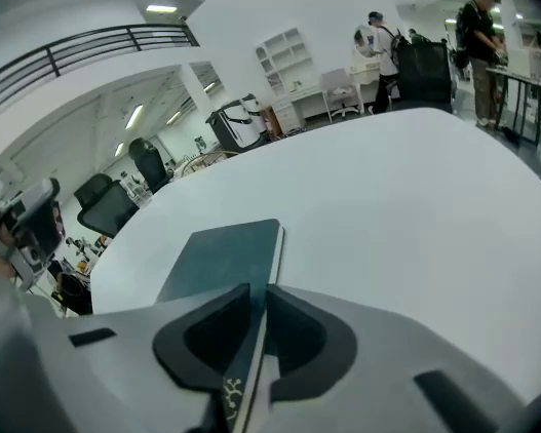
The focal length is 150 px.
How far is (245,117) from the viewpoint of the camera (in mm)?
2493

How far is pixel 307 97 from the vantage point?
2.800m

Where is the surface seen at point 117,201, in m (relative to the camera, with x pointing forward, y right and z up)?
(0.891, -1.211, 0.104)

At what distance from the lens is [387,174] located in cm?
16.3

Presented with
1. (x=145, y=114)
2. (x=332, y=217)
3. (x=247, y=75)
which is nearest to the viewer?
(x=332, y=217)

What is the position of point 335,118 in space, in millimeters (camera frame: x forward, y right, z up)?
(2602, 1299, 1889)

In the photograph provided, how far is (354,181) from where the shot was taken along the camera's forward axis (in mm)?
181

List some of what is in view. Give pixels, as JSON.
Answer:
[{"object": "dark cover", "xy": [226, 258]}]

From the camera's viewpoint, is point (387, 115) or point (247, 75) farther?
point (247, 75)

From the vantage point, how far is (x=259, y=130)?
2.942 m

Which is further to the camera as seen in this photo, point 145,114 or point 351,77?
point 145,114

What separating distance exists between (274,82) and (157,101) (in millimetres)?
3489

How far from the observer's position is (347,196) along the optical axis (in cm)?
17.0

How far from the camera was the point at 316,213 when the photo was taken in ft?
0.567

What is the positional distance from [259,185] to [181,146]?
20.994 feet

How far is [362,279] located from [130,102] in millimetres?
4937

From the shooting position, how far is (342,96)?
2.231 meters

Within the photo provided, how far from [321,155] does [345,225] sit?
0.160 metres
